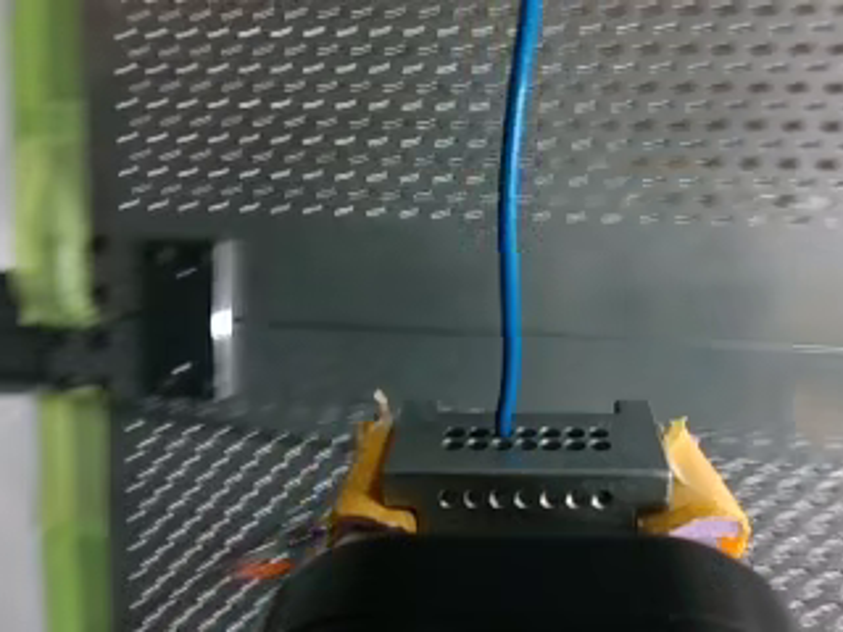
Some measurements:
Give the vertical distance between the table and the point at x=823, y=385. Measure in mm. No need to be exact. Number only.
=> 0
